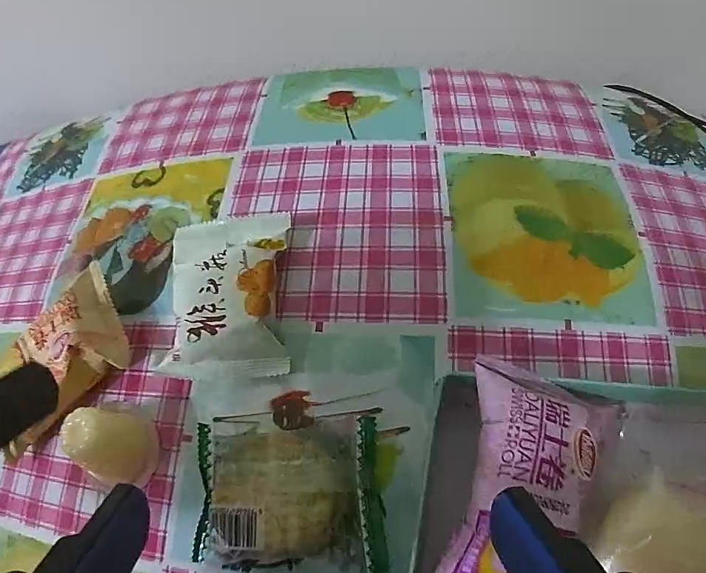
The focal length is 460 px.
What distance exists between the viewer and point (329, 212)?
252mm

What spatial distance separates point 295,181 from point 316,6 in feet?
0.495

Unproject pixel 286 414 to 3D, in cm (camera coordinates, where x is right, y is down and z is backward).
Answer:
(-3.0, 5.8, -19.9)

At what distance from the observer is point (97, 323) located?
0.205 metres

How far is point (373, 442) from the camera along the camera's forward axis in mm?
184

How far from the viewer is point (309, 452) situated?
0.169m

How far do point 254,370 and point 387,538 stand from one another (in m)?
0.096

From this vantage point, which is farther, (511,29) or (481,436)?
(511,29)

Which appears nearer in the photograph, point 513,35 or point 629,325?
point 629,325

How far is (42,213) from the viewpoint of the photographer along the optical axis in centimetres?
29.7

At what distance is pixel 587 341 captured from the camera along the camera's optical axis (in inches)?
7.92

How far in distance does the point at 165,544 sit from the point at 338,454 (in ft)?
0.304

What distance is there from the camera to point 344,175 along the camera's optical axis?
0.875 ft

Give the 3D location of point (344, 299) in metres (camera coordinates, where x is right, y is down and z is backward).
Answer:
(-0.004, 0.006, -0.225)

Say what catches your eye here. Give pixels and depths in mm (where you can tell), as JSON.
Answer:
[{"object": "orange packet", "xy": [69, 348], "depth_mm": 189}, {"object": "purple roll packet", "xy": [525, 439], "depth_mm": 135}, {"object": "pale round jelly cup", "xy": [110, 443], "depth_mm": 169}, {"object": "white tray", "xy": [444, 423], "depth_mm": 160}, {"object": "white packet", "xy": [230, 300], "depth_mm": 208}, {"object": "green-edged clear cake packet", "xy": [285, 488]}]

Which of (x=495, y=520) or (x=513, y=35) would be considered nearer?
(x=495, y=520)

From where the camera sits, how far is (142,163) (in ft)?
0.977

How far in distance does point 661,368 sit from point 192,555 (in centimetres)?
24.0
